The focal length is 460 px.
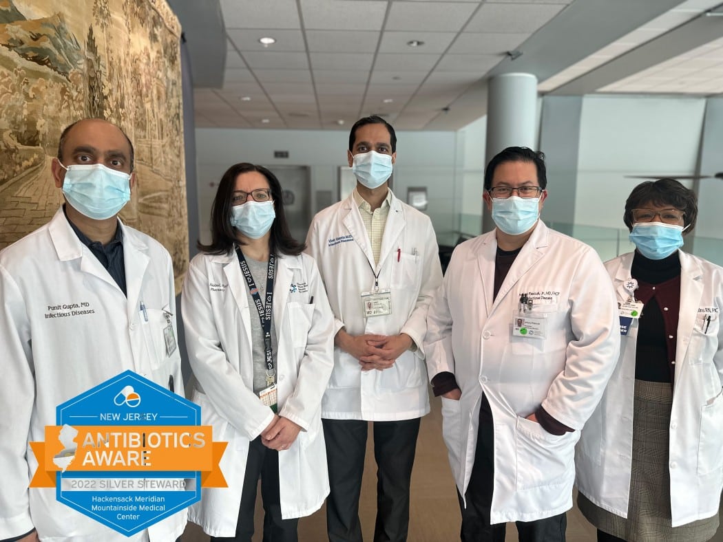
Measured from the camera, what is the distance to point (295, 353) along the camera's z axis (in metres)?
1.75

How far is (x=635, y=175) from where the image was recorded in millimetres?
8414

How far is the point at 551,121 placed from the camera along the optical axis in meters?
8.05

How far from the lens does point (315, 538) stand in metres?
2.33

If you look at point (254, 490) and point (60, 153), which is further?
point (254, 490)

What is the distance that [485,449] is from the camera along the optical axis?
1742 mm

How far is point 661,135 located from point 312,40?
6.93 meters

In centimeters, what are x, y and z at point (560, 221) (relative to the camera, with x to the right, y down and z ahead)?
(359, -90, 834)

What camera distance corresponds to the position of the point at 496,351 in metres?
1.65

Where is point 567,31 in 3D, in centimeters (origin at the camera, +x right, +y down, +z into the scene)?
(201, -234, 452)

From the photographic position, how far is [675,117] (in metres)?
8.29

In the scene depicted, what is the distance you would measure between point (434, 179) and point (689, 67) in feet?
15.8

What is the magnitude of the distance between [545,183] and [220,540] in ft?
5.88

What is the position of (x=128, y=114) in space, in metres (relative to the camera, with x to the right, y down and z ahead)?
(-1.24, -0.83, 2.46)

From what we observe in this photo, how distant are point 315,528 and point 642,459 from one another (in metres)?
1.60

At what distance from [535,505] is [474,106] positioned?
734cm

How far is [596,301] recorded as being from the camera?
1543 mm

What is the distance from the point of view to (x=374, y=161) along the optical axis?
6.41 feet

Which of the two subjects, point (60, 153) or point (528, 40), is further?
point (528, 40)

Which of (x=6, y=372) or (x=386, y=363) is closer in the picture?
(x=6, y=372)

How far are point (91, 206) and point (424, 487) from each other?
2.39 meters

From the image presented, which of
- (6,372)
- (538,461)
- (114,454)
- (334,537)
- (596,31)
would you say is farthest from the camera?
(596,31)

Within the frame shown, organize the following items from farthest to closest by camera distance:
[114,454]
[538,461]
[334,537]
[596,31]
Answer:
[596,31] → [334,537] → [538,461] → [114,454]
